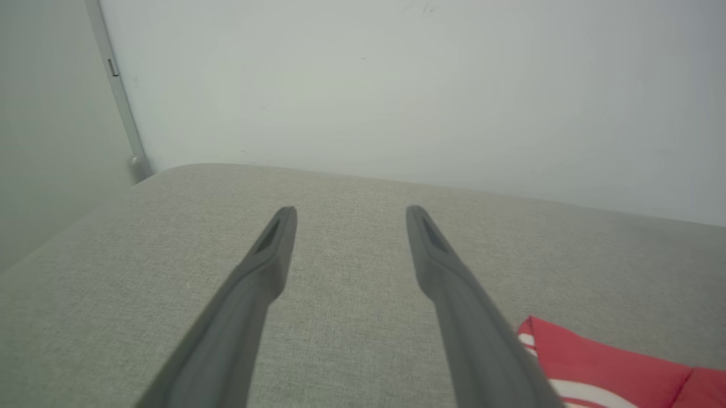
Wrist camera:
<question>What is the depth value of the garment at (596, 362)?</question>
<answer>19.2 centimetres</answer>
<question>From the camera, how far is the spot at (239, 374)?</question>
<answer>5.9 centimetres</answer>
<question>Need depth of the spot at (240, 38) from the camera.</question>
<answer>54.4 centimetres</answer>
